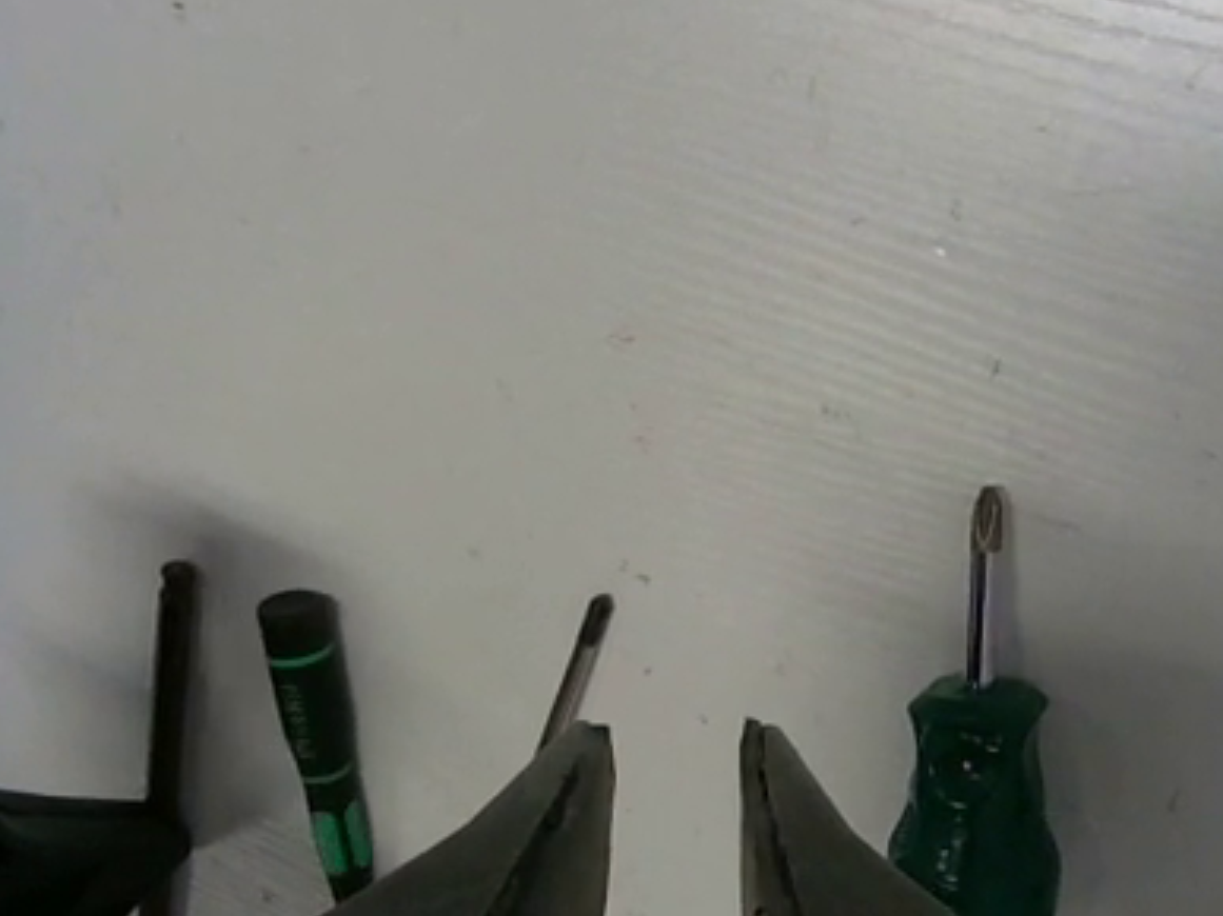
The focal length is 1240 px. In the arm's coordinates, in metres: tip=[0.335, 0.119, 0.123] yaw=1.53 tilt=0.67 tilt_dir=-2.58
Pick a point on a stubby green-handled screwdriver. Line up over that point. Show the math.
Stubby green-handled screwdriver: pixel (974, 844)
Where the gripper would land: (930, 520)
Error right in the image ≈ 0.019 m
Error up in the image ≈ -0.054 m
Image right, in the arm's axes = (cos(yaw), sin(yaw)) = (cos(1.53), sin(1.53)) = (0.041, 0.999)
Image up, in the arm's axes = (-sin(yaw), cos(yaw)) = (-0.999, 0.041)
Move = error right × image right + error up × image up = 0.019 × (0.041, 0.999) + (-0.054) × (-0.999, 0.041) = (0.055, 0.017) m
Goal = tip + move = (0.335, 0.119) + (0.055, 0.017) = (0.390, 0.136) m
Length of the move = √(0.055² + 0.017²) = 0.058 m
Lined up before the move (within 0.02 m)? 0.058 ≥ 0.02, so no
